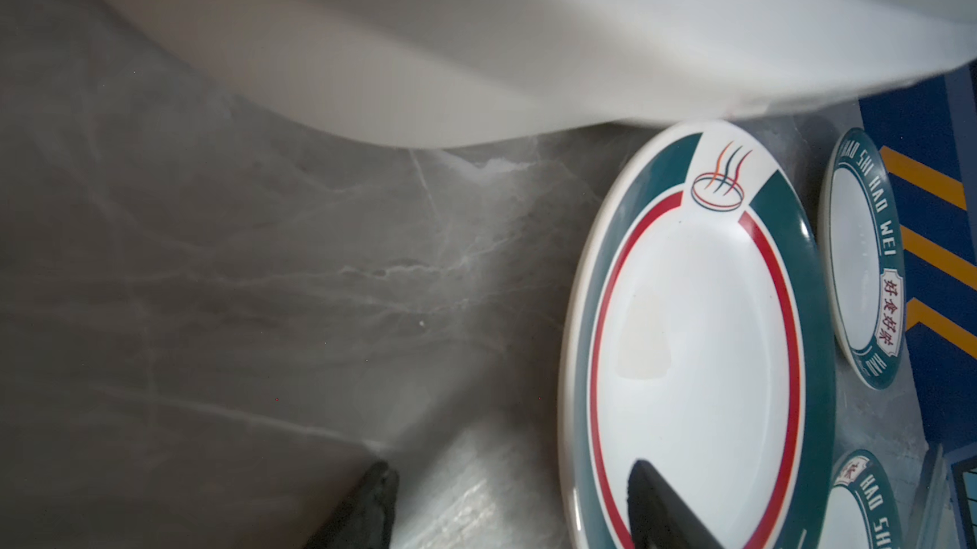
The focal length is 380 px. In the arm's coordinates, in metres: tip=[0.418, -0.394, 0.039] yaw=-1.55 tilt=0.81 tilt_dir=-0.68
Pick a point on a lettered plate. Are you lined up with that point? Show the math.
Lettered plate: pixel (857, 211)
Spot straight below the gripper: (465, 459)
Gap right in the image ≈ 0.359 m
Gap up in the image ≈ 0.119 m
Image right, in the arm's axes = (cos(yaw), sin(yaw)) = (cos(-1.55), sin(-1.55)) = (0.021, -1.000)
Image up, in the arm's axes = (-sin(yaw), cos(yaw)) = (1.000, 0.021)
Move = gap right * image right + gap up * image up = 0.359 * (0.021, -1.000) + 0.119 * (1.000, 0.021) = (0.127, -0.357) m
New position = tip + move = (0.418, -0.394) + (0.127, -0.357) = (0.545, -0.751) m
Distance to move = sqrt(0.127^2 + (-0.357)^2) = 0.379 m
Lined up (within 0.02 m)? 0.379 >= 0.02, so no
